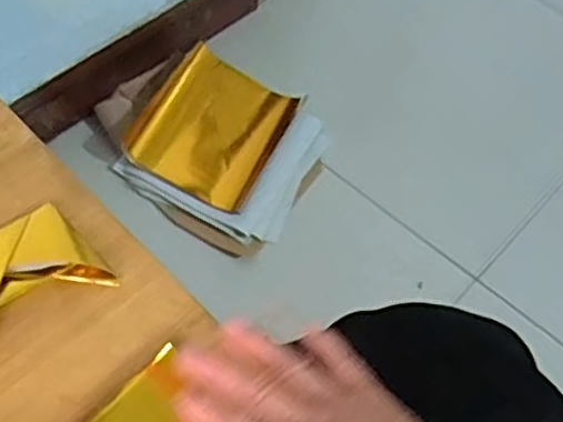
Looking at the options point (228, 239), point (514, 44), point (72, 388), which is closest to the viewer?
point (72, 388)

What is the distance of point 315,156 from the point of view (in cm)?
110.0

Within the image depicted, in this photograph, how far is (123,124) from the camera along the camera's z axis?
3.540 feet

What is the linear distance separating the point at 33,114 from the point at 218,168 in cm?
27.9

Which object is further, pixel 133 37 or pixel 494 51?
pixel 494 51

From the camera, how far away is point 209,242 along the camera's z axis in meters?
1.01

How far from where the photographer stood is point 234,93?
1111 millimetres

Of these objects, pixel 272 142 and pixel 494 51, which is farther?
pixel 494 51

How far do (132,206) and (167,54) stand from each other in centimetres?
26.8

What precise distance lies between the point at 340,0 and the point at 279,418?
1108mm

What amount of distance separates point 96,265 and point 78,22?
2.090 ft

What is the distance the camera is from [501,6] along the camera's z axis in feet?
4.42

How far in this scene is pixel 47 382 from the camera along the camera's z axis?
15.88 inches

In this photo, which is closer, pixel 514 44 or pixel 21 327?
pixel 21 327

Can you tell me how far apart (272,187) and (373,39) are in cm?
49.1

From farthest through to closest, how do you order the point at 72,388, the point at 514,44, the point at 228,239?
the point at 514,44 > the point at 228,239 > the point at 72,388

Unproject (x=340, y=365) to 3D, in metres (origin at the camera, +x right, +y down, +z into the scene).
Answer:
(0.031, 0.082, 0.389)

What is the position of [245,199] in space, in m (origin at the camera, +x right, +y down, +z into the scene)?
(-0.051, -0.017, 1.029)

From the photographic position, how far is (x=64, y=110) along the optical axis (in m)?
1.04

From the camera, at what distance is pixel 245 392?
1.188 ft

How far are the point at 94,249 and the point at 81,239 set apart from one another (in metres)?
0.01

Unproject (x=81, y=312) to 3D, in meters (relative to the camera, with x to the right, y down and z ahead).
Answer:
(-0.122, 0.062, 0.430)

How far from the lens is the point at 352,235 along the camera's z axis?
1.04 metres
